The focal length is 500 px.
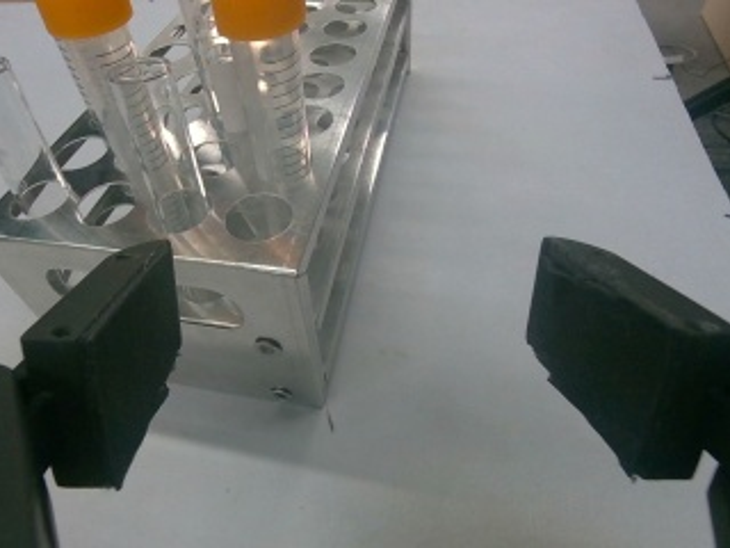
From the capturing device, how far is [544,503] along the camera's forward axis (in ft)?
0.521

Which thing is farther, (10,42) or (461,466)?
(10,42)

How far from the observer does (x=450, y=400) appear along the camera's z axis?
18.1cm

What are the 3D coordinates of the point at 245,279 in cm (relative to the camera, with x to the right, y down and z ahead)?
(-3.2, 0.1, 12.8)

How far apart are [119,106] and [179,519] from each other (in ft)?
0.415

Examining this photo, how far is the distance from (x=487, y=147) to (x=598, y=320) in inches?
8.16

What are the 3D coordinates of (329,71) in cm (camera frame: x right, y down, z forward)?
(-1.3, -7.5, 18.3)

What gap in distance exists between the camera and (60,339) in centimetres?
6.4

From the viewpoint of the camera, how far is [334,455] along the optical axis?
0.550 feet

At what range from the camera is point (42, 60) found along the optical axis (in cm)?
36.8

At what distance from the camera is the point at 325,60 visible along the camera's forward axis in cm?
18.9

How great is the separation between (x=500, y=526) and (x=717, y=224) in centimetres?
17.2

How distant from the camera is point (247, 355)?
15.7 cm

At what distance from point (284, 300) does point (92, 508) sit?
10.0 cm

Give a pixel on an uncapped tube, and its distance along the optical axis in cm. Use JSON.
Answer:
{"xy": [7, 131], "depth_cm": 12.5}

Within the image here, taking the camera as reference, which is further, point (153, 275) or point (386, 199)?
point (386, 199)

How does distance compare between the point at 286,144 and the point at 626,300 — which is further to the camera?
the point at 286,144

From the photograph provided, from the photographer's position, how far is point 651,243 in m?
0.229
